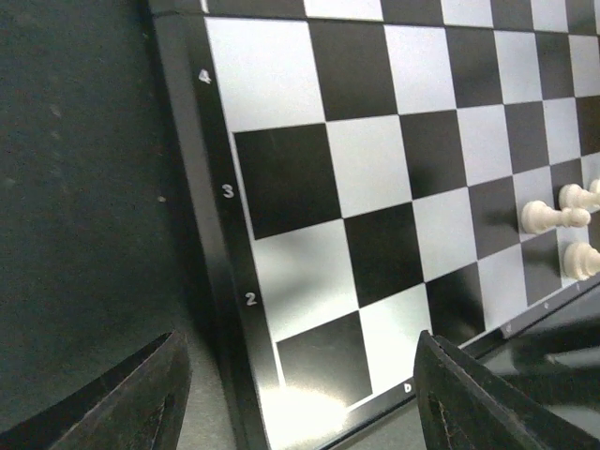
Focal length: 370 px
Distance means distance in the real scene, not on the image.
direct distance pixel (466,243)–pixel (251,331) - 9.5 centimeters
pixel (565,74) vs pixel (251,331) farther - pixel (565,74)
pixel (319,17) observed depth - 11.5 centimeters
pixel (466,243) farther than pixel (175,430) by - 6.3 centimeters
